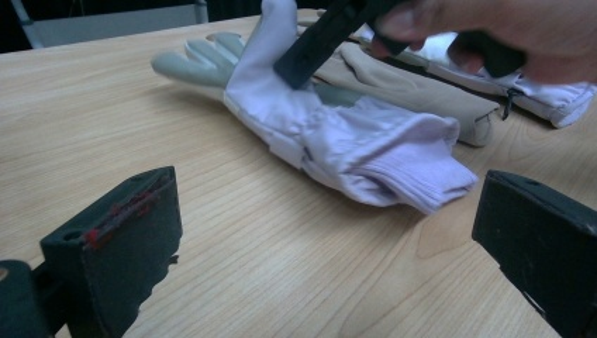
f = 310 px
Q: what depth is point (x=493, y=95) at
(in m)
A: 0.309 meters.
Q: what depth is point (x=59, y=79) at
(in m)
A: 0.305 meters.
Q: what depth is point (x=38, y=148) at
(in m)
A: 0.213 meters.
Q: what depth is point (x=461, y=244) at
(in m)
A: 0.162 meters.
